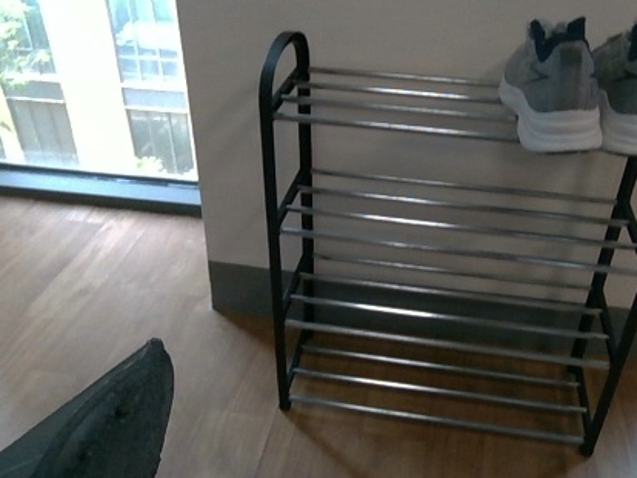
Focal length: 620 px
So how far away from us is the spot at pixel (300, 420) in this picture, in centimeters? 91.5cm.
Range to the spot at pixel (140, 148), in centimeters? 151.8cm.
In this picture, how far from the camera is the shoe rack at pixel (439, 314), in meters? 0.965m.
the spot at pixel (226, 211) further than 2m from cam No.
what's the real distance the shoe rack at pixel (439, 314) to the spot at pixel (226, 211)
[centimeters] 38.8cm.
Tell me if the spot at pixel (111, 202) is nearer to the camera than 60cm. No.
